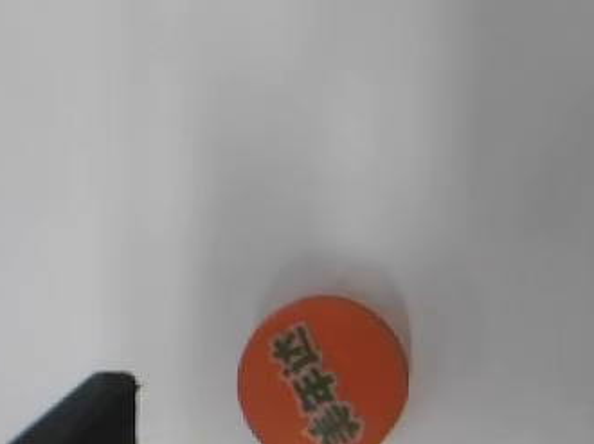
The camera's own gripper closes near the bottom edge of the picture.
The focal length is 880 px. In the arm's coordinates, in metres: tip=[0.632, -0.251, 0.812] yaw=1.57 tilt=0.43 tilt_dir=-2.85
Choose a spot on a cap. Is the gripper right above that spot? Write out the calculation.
Cap: at (323, 380)
Where the gripper would land: (392, 405)
Error right in the image ~ -0.012 m
Error up in the image ~ 0.004 m
Image right, in the arm's axes = (cos(yaw), sin(yaw)) = (cos(1.57), sin(1.57)) = (0.001, 1.000)
Image up, in the arm's axes = (-sin(yaw), cos(yaw)) = (-1.000, 0.001)
Move = error right * image right + error up * image up = -0.012 * (0.001, 1.000) + 0.004 * (-1.000, 0.001) = (-0.004, -0.012) m
New position = tip + move = (0.632, -0.251) + (-0.004, -0.012) = (0.628, -0.263) m
Distance to move = sqrt((-0.004)**2 + (-0.012)**2) = 0.013 m
Lined up (within 0.02 m)? 0.013 < 0.02, so yes
